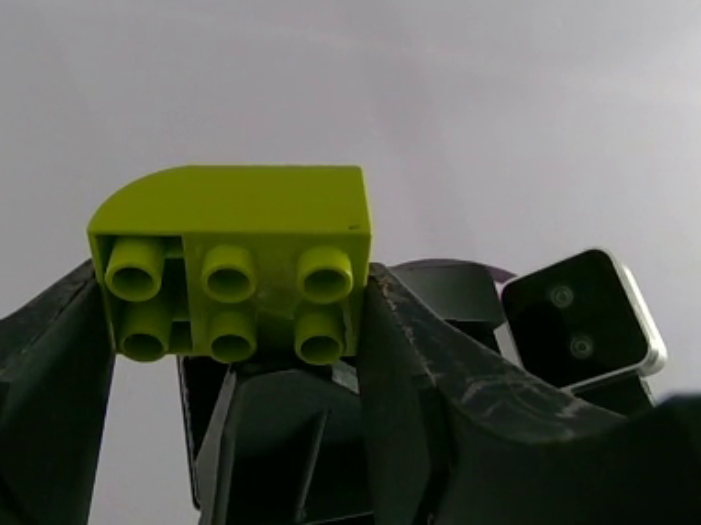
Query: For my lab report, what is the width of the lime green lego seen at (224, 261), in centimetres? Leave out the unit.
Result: 4.7
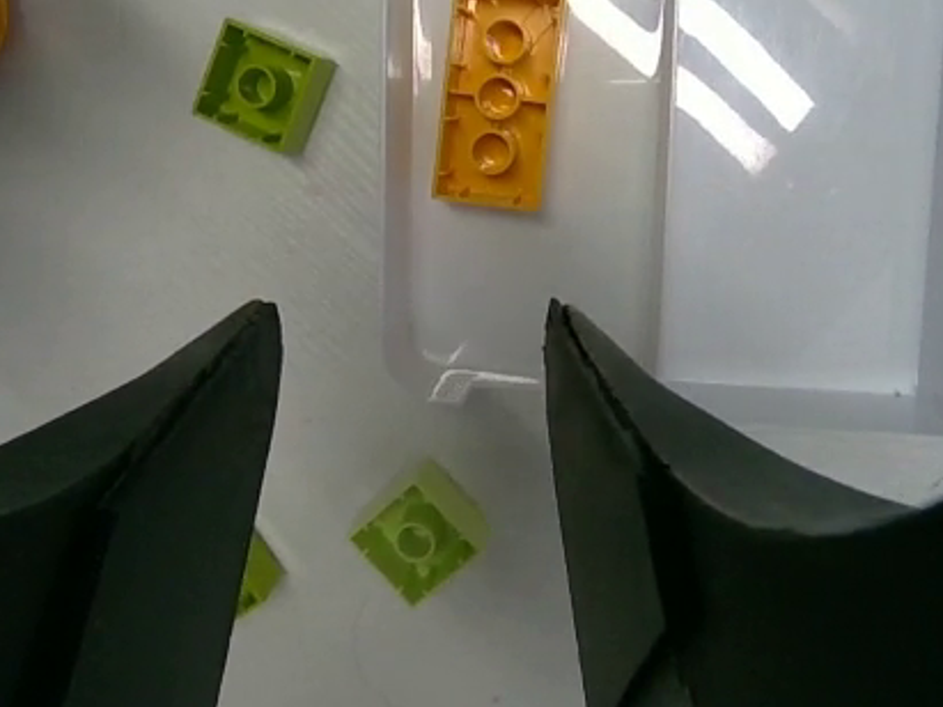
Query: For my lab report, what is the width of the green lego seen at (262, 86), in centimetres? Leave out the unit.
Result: 3.6
